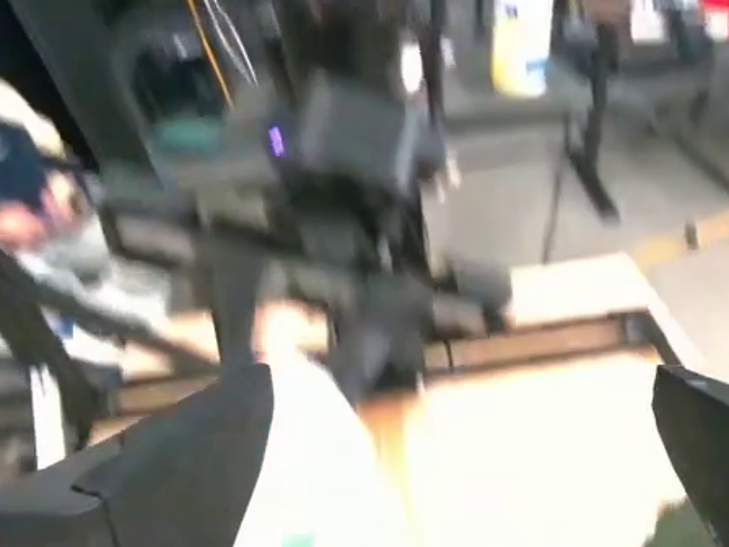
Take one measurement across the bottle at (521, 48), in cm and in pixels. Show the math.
True span ≈ 10.7 cm
Edges: (492, 48), (549, 48)
Apparent span = 549 - 492 = 57 px
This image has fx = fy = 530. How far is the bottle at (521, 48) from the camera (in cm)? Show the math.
Depth = focal length × true span / apparent span = 530 × 10.7 / 57 = 99.5 cm
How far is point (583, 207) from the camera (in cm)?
254.4
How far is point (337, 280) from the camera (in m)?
0.238
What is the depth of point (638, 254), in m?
2.249
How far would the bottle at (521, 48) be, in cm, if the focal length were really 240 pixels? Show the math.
Depth = focal length × true span / apparent span = 240 × 10.7 / 57 = 45.1 cm
